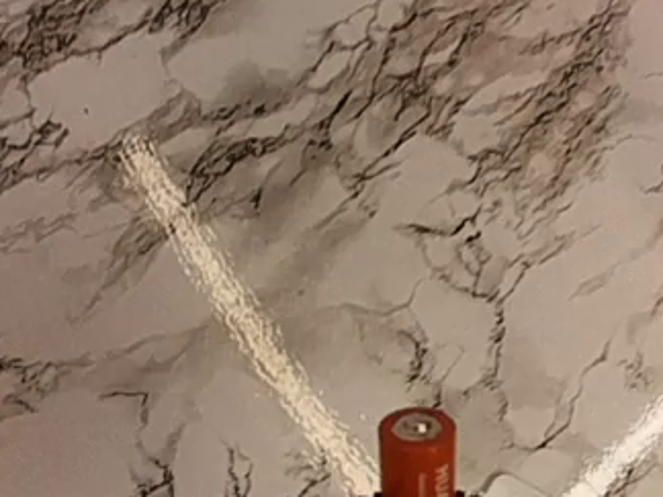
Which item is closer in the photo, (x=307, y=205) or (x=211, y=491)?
(x=211, y=491)

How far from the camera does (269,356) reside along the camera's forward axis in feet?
0.804

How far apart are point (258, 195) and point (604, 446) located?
167 millimetres

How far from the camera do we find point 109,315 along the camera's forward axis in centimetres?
24.0

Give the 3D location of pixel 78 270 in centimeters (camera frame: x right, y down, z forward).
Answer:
(-9.2, 1.0, 24.2)

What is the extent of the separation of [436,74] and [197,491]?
7.48 inches

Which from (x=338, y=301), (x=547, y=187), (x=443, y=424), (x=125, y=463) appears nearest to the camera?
(x=443, y=424)

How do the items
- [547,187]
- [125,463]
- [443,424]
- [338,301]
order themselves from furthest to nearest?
[547,187]
[338,301]
[125,463]
[443,424]

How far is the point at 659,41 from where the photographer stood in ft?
1.005

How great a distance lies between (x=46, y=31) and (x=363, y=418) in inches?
7.79

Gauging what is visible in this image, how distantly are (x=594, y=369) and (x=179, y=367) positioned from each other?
15.9cm

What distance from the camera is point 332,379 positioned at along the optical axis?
246mm

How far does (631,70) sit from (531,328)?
0.451ft

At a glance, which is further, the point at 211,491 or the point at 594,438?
the point at 594,438

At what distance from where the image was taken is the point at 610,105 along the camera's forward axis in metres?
0.291

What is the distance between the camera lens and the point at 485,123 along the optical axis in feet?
0.918

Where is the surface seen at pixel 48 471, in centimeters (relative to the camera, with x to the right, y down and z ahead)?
(-10.1, 8.0, 22.4)

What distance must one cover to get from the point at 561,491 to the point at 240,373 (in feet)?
0.425

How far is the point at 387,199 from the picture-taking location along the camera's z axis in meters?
0.265

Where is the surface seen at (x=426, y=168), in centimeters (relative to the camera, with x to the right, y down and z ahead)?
(3.8, -3.2, 27.1)

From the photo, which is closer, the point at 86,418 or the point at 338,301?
the point at 86,418

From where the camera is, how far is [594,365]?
0.856ft

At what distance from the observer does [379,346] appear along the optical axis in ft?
0.824
